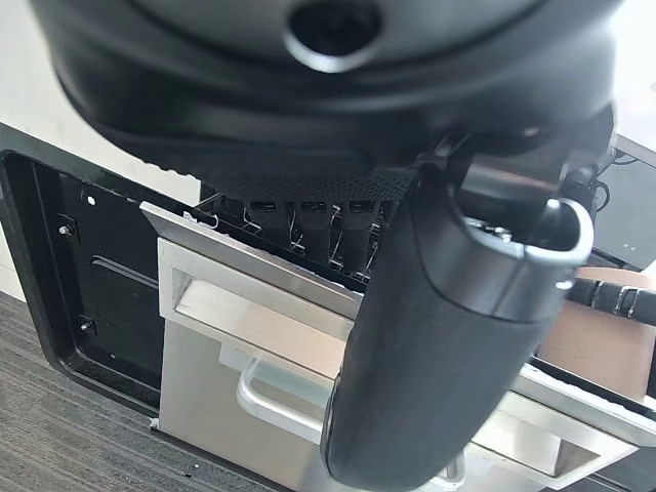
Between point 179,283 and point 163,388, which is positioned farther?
point 163,388

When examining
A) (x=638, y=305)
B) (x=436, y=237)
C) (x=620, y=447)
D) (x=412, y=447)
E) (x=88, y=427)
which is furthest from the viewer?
(x=88, y=427)

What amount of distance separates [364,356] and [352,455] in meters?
0.034

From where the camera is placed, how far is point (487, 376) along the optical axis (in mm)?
63

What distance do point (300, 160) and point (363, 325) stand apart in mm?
39

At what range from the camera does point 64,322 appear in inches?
11.04

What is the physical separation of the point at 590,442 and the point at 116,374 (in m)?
0.386

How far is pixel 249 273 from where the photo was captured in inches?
7.07

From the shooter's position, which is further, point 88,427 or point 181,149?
point 88,427

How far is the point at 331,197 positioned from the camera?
3.19 inches

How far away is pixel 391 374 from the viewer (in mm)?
68

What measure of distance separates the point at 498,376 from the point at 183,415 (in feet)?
1.018

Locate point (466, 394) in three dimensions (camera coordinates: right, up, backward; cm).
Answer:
(2.6, -2.8, -6.5)

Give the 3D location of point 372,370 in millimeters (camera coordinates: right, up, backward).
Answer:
(7, -26, -71)

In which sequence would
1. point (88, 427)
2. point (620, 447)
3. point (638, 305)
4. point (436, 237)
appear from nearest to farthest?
point (436, 237), point (620, 447), point (638, 305), point (88, 427)

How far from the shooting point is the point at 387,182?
7.3 cm

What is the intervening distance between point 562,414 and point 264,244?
0.643 ft

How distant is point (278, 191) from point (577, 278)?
0.291m

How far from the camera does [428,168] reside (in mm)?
60

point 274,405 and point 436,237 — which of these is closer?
point 436,237

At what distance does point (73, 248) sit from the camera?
9.45 inches

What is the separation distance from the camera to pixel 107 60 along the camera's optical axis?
1.85 inches

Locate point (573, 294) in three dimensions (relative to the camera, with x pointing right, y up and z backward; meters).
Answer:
(0.195, -0.031, -0.263)
